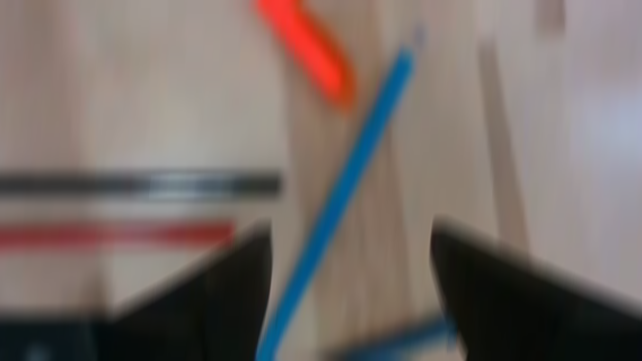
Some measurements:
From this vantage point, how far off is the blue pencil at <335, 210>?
Approx. 159 millimeters
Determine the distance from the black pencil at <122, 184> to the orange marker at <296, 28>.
Approx. 96 millimeters
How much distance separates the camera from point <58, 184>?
Approx. 148 millimeters
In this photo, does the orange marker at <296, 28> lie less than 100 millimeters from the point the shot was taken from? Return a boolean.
False
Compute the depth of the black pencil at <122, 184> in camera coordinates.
Approx. 150 millimeters
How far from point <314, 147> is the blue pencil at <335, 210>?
Approx. 29 millimeters
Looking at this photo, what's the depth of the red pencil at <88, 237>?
Approx. 151 millimeters
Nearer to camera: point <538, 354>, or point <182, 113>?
Point <538, 354>
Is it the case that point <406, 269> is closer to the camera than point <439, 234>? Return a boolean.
False
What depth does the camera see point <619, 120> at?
Approx. 168 millimeters
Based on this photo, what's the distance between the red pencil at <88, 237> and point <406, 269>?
Approx. 138 millimeters
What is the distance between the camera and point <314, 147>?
Approx. 158 millimeters
